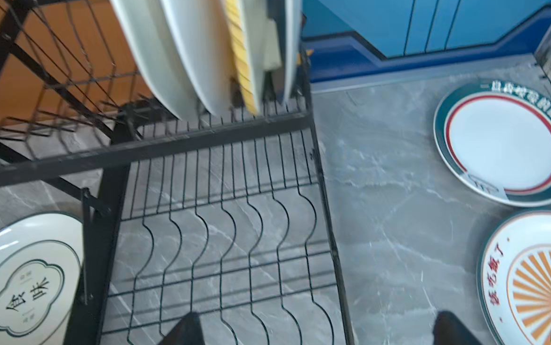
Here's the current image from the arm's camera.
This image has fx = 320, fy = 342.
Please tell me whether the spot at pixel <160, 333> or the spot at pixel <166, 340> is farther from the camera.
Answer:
I think the spot at pixel <160, 333>.
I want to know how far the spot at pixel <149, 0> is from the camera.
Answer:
Roughly 162 mm.
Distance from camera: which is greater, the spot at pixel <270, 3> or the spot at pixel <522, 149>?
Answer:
The spot at pixel <522, 149>, it's more distant.
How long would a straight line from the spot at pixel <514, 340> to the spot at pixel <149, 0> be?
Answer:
About 443 mm apart.
